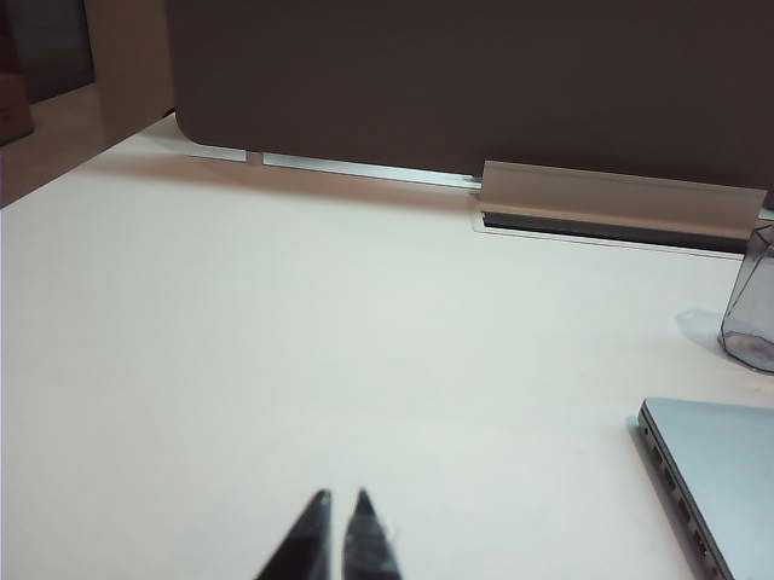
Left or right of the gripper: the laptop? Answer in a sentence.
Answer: To bring the tool in line with the laptop, nudge it right.
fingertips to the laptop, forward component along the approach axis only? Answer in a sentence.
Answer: Looking down the gripper's axis, the fingertips are behind the laptop by 0.182 m.
